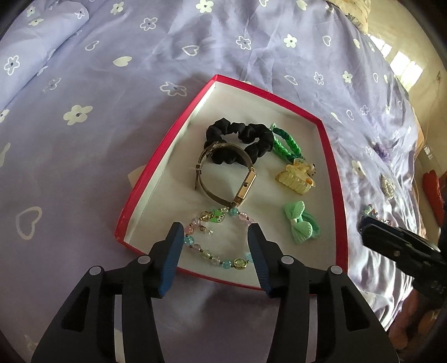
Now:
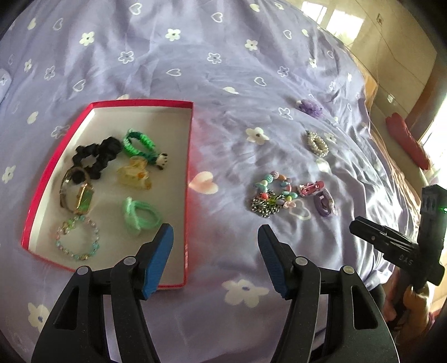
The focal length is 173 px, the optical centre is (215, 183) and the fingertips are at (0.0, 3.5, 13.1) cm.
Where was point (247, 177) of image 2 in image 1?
[357, 204]
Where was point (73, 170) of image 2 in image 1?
[222, 146]
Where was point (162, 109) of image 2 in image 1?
[292, 115]
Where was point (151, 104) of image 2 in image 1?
[284, 105]
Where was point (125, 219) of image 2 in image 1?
[293, 224]
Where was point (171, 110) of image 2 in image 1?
[300, 119]
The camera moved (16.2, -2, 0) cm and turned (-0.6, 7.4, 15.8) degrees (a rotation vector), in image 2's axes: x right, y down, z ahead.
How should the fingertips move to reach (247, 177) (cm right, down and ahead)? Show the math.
Same point in image 1: (357, 204)
Lens distortion: too large to triangulate
Depth ≈ 24.3 cm
Right of the camera ≈ 4.5 cm
Down from the camera ≈ -1.0 cm
Offset = (right, down, depth) - fingertips = (4.5, -1.0, 24.3) - (0.0, 3.5, 13.1) = (4.5, -4.5, 11.2) cm
Between the fingers? no
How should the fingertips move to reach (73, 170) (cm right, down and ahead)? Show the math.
Same point in image 1: (222, 146)
Lens distortion: too large to triangulate
Depth ≈ 17.2 cm
Right of the camera ≈ -18.9 cm
Down from the camera ≈ -1.8 cm
Offset = (right, down, depth) - fingertips = (-18.9, -1.8, 17.2) - (0.0, 3.5, 13.1) = (-18.9, -5.3, 4.1) cm
Between the fingers? no
